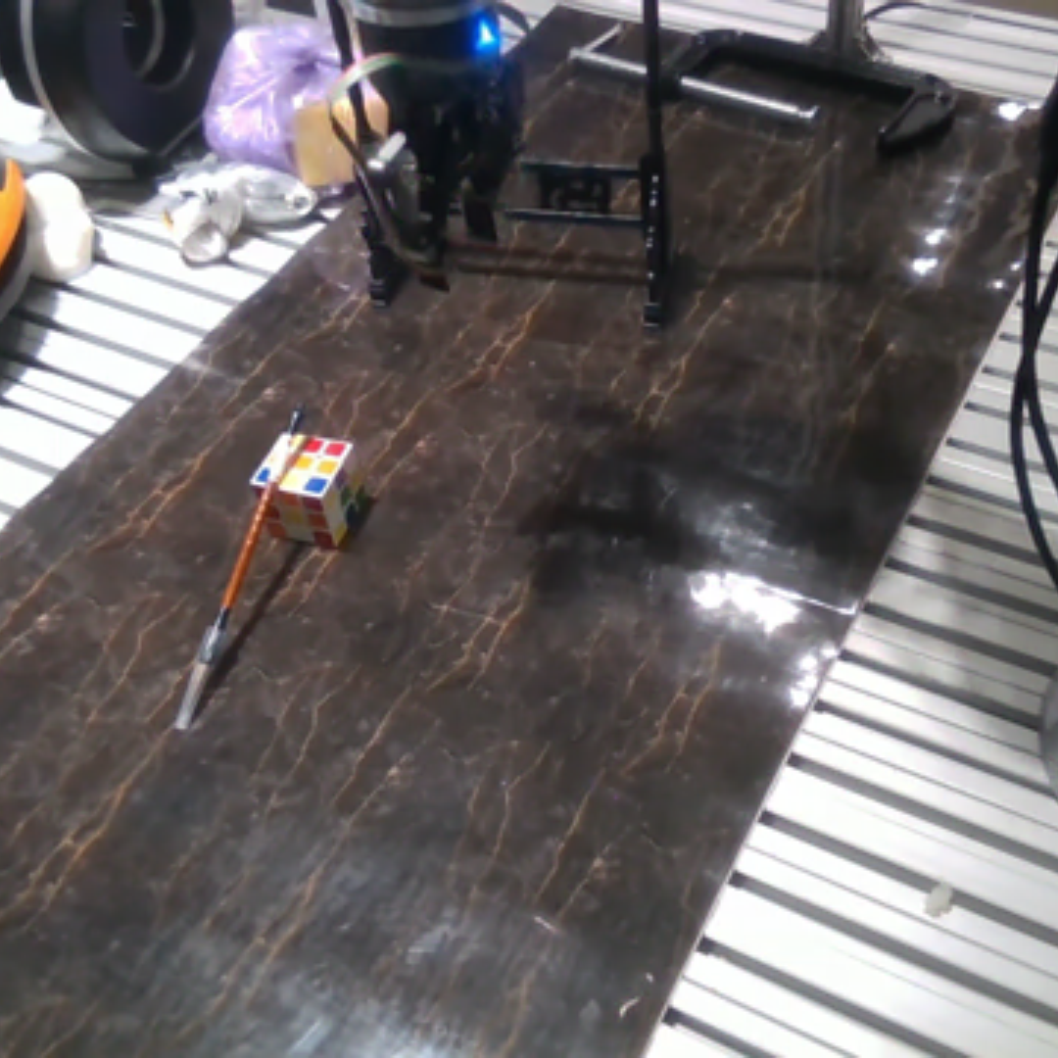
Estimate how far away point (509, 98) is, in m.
0.804
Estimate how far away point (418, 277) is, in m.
0.801
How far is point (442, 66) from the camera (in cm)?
70.5
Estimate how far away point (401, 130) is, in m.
0.737
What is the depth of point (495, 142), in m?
0.794
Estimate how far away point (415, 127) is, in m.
0.731
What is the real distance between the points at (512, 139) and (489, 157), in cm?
2.8
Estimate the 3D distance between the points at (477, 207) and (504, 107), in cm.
6.6
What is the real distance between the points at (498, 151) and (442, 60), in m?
0.101
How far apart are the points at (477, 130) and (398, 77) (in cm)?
7.3
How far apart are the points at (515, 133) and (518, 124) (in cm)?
0.5
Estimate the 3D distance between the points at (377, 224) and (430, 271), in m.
0.049
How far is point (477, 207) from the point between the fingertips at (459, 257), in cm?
3.6
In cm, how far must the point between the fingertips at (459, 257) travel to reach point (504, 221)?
3.7
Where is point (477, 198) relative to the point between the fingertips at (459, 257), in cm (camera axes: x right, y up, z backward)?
1.0, 3.8, -0.6
